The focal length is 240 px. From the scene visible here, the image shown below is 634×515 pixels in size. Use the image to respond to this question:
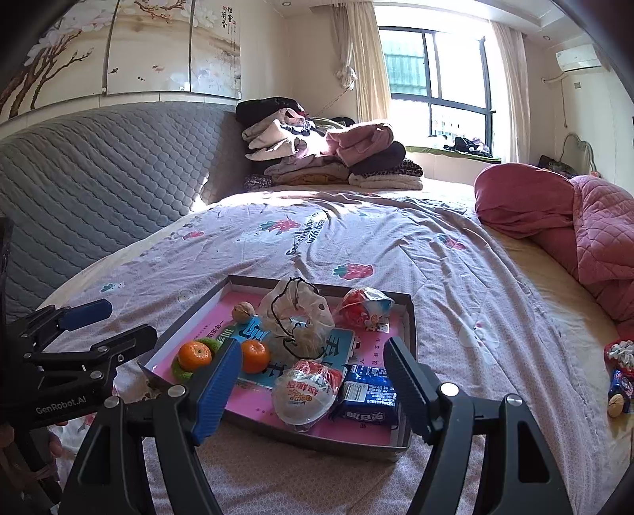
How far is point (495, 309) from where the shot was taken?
305 mm

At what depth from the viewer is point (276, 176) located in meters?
1.283

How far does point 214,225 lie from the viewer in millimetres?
700

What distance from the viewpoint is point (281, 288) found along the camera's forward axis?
291mm

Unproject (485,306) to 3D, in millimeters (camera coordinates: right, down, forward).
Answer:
(276, 47, 322)

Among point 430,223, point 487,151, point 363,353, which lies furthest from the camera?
point 487,151

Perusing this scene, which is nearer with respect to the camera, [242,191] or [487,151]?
[242,191]

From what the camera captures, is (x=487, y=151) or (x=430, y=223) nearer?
(x=430, y=223)

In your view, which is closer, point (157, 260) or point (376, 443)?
point (376, 443)

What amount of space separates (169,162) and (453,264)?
1.077m

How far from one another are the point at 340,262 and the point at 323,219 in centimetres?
24.6

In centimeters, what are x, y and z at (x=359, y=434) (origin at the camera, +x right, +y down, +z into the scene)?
(4.0, 14.0, 18.1)

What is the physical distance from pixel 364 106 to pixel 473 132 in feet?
5.478

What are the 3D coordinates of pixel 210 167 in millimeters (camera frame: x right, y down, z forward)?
(-523, -551, 1055)

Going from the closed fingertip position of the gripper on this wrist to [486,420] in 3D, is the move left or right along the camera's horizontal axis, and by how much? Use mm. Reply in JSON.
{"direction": "right", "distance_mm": 57}

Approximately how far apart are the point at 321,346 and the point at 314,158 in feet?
3.867

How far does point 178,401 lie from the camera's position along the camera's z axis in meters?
0.064

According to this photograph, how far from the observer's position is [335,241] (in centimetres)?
55.4

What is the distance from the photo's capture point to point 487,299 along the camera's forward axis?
0.335 m

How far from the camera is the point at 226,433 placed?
18.7cm

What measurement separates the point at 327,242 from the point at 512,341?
1.389 feet

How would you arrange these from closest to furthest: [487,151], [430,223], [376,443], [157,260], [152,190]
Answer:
[376,443]
[157,260]
[430,223]
[152,190]
[487,151]

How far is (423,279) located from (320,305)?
221mm

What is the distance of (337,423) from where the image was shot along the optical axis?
7.63 inches

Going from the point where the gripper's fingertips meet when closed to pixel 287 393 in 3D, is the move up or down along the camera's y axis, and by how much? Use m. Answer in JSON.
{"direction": "down", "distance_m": 0.057}

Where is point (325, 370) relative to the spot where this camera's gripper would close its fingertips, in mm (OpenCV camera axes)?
(8, 45, 73)

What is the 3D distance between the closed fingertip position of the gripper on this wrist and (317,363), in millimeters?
93
